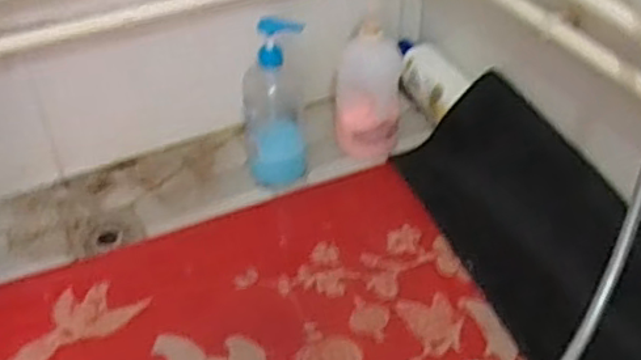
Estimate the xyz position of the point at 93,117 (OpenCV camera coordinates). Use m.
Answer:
(-0.356, -0.099, 1.131)

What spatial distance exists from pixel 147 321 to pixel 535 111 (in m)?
0.62

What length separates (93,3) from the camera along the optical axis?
102.8 centimetres

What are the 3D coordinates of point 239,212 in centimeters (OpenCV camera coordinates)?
(-12.3, 4.9, 109.7)

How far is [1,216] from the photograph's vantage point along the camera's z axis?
1.08m

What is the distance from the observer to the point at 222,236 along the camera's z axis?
1055 millimetres

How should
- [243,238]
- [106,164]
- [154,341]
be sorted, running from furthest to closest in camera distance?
[106,164]
[243,238]
[154,341]

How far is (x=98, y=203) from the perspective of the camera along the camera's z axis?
110.3 cm

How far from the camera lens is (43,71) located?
1040 millimetres

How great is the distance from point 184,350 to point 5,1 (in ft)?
1.67

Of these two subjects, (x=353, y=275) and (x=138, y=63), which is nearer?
(x=353, y=275)

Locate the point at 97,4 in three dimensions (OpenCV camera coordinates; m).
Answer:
(-0.321, -0.253, 1.033)

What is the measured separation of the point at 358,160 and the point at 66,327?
0.50 meters

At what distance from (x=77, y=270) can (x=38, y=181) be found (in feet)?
0.63

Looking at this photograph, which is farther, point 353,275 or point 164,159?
point 164,159

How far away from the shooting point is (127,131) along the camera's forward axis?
117.7cm

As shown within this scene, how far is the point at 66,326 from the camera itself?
93.3cm

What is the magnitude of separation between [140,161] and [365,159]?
0.36m

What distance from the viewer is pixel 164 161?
3.862 feet

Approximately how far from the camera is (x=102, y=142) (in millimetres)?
1159

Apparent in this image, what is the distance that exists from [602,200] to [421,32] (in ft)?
1.55

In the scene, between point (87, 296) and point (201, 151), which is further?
point (201, 151)

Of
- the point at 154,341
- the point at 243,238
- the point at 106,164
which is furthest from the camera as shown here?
the point at 106,164
